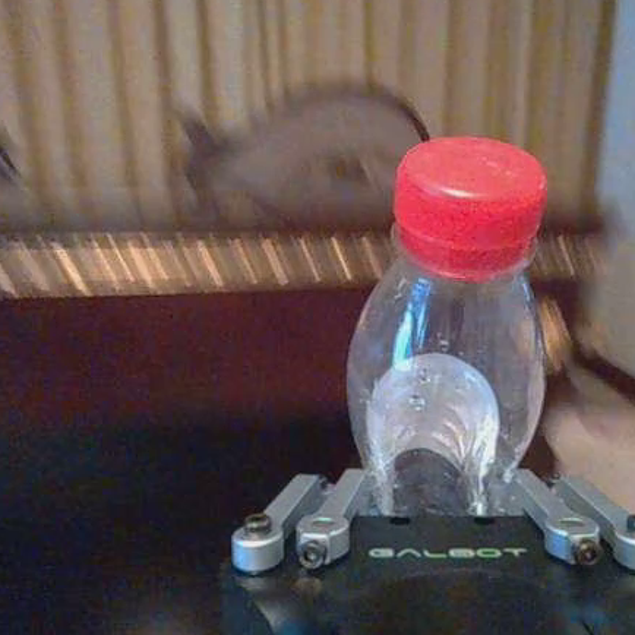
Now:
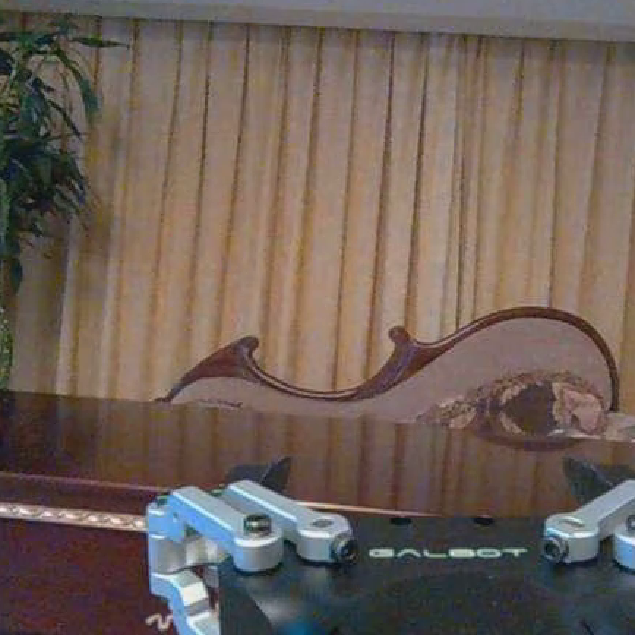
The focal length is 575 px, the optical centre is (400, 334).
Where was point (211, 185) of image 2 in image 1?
out of view
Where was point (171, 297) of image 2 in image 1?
out of view
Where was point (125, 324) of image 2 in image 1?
out of view
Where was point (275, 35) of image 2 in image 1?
out of view
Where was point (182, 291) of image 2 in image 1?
out of view
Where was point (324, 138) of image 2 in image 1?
out of view
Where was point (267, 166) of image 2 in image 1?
out of view
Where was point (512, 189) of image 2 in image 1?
out of view
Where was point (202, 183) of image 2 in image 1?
out of view
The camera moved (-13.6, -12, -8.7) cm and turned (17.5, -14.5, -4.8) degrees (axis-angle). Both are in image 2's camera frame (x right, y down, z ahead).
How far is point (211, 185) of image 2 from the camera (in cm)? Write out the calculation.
Match in image 1: out of view, so can't triangulate
Estimated depth ≈ 268.8 cm
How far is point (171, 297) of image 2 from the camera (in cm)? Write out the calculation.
Match in image 1: out of view, so can't triangulate
Estimated depth ≈ 270.9 cm
